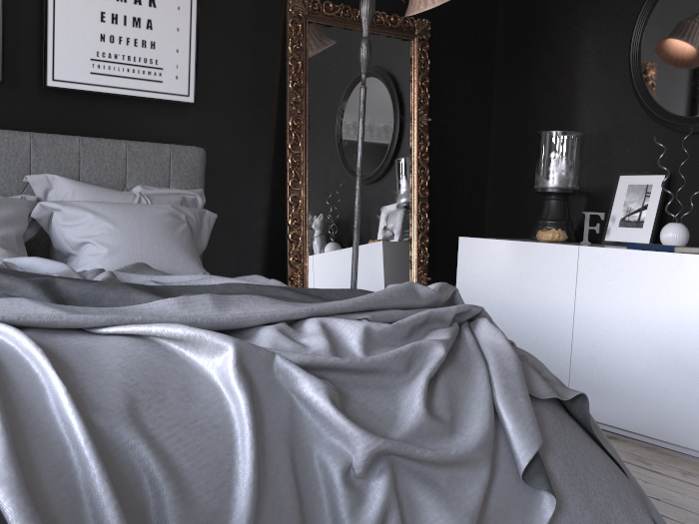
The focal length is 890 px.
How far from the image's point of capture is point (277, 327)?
7.74ft

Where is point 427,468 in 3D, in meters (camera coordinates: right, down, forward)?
(0.19, 0.51, 2.16)

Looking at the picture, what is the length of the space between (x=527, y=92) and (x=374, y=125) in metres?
1.05

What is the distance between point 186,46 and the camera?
469 centimetres

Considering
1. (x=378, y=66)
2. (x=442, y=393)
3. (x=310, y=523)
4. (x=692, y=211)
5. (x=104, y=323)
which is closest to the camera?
(x=310, y=523)

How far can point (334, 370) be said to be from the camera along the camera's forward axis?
7.26 feet

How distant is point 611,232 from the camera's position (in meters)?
4.90

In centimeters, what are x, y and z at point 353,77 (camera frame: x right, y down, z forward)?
(3, -108, 524)

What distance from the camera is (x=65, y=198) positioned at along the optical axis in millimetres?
4150

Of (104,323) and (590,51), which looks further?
(590,51)

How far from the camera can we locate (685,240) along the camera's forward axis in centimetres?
425

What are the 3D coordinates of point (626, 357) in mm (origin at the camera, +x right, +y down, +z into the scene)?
(1289, 446, 4099)

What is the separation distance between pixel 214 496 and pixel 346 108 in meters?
3.63

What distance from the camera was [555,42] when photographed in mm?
5421

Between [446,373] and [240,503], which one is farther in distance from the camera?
[446,373]

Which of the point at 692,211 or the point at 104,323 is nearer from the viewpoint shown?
the point at 104,323

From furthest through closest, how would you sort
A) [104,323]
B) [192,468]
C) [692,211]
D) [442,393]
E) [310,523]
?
[692,211], [442,393], [104,323], [310,523], [192,468]

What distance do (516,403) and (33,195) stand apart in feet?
9.08

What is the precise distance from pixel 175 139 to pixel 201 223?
662 millimetres

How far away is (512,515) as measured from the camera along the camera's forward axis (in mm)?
2247

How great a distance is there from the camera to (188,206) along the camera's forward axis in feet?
14.9

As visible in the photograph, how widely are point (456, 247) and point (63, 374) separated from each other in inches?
163

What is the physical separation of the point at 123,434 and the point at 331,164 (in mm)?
3454
